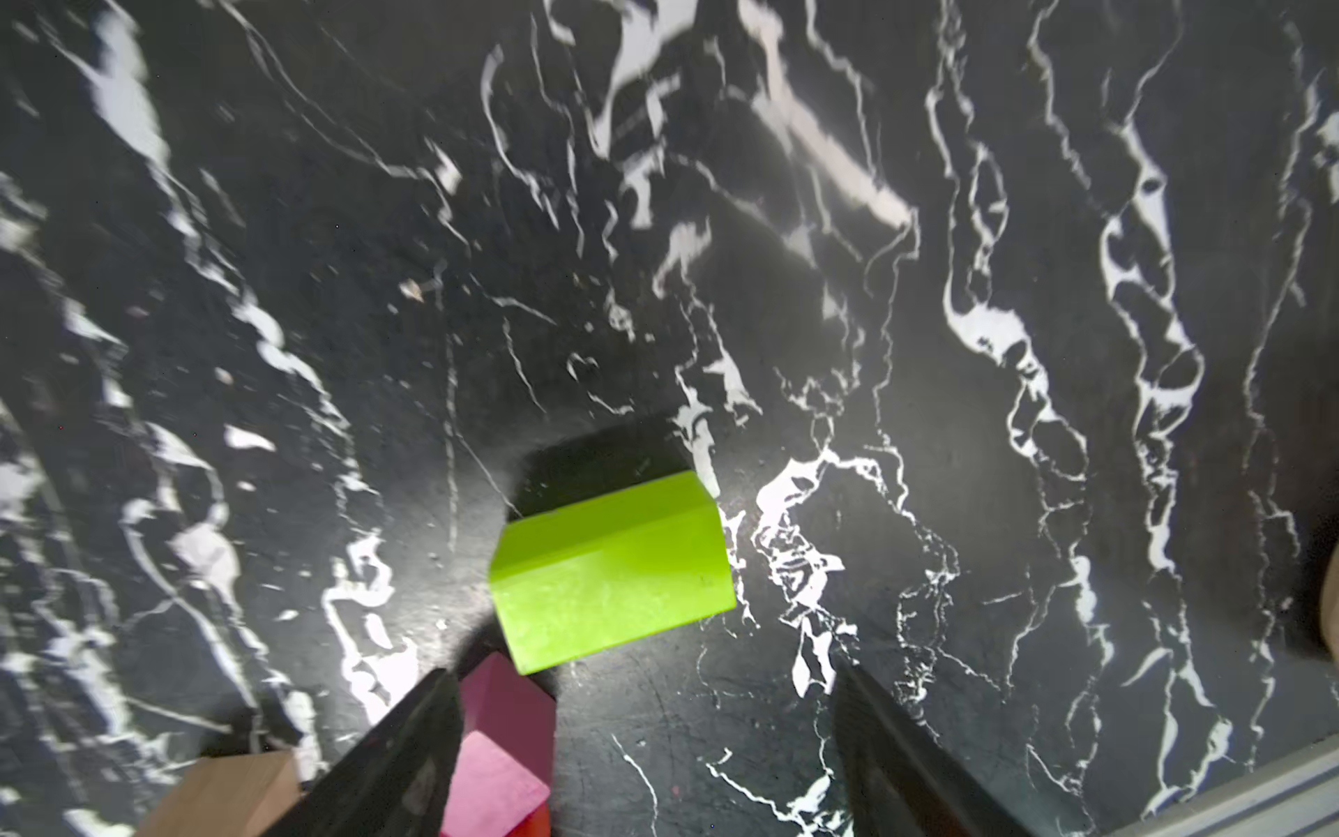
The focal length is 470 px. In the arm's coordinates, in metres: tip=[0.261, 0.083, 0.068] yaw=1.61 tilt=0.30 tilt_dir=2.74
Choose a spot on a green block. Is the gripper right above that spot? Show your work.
Green block: at (607, 570)
Going straight down, the gripper lands at: (658, 609)
Offset right in the image ≈ -0.014 m
Offset up in the image ≈ 0.011 m
Image right, in the arm's axes = (cos(yaw), sin(yaw)) = (cos(1.61), sin(1.61)) = (-0.039, 0.999)
Image up, in the arm's axes = (-sin(yaw), cos(yaw)) = (-0.999, -0.039)
Move = offset right · image right + offset up · image up = -0.014 · (-0.039, 0.999) + 0.011 · (-0.999, -0.039) = (-0.010, -0.014) m
Target = tip + move = (0.261, 0.083) + (-0.010, -0.014) = (0.251, 0.069) m
Length of the move = √((-0.010)² + (-0.014)²) = 0.017 m
Lined up (within 0.02 m)? 0.017 < 0.02, so yes
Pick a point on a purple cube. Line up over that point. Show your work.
Purple cube: at (504, 765)
Going straight down, the gripper lands at: (658, 609)
Offset right in the image ≈ -0.042 m
Offset up in the image ≈ -0.041 m
Image right, in the arm's axes = (cos(yaw), sin(yaw)) = (cos(1.61), sin(1.61)) = (-0.039, 0.999)
Image up, in the arm's axes = (-sin(yaw), cos(yaw)) = (-0.999, -0.039)
Move = offset right · image right + offset up · image up = -0.042 · (-0.039, 0.999) + (-0.041) · (-0.999, -0.039) = (0.043, -0.040) m
Target = tip + move = (0.261, 0.083) + (0.043, -0.040) = (0.304, 0.043) m
Length of the move = √(0.043² + (-0.040)²) = 0.059 m
Lined up before moving (within 0.02 m)? 0.059 ≥ 0.02, so no
